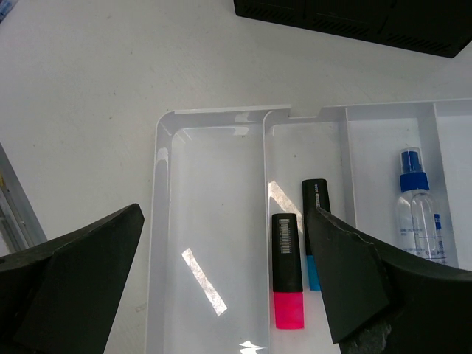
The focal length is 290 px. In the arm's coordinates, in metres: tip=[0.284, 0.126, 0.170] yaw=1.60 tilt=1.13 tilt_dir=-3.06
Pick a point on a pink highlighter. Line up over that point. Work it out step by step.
Pink highlighter: at (287, 285)
Going straight down, the gripper lands at: (245, 233)
Error right in the image ≈ 0.040 m
Error up in the image ≈ -0.048 m
Image right, in the arm's axes = (cos(yaw), sin(yaw)) = (cos(1.60), sin(1.60)) = (-0.029, 1.000)
Image up, in the arm's axes = (-sin(yaw), cos(yaw)) = (-1.000, -0.029)
Move = error right · image right + error up · image up = 0.040 · (-0.029, 1.000) + (-0.048) · (-1.000, -0.029) = (0.047, 0.041) m
Target = tip + move = (0.284, 0.126) + (0.047, 0.041) = (0.331, 0.167) m
Length of the move = √(0.047² + 0.041²) = 0.062 m
Lined up already (within 0.02 m)? 0.062 ≥ 0.02, so no
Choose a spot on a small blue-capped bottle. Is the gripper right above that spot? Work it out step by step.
Small blue-capped bottle: at (418, 219)
Going straight down, the gripper lands at: (245, 233)
Error right in the image ≈ 0.155 m
Error up in the image ≈ 0.010 m
Image right, in the arm's axes = (cos(yaw), sin(yaw)) = (cos(1.60), sin(1.60)) = (-0.029, 1.000)
Image up, in the arm's axes = (-sin(yaw), cos(yaw)) = (-1.000, -0.029)
Move = error right · image right + error up · image up = 0.155 · (-0.029, 1.000) + 0.010 · (-1.000, -0.029) = (-0.014, 0.155) m
Target = tip + move = (0.284, 0.126) + (-0.014, 0.155) = (0.270, 0.281) m
Length of the move = √((-0.014)² + 0.155²) = 0.156 m
Lined up (within 0.02 m)? 0.156 ≥ 0.02, so no
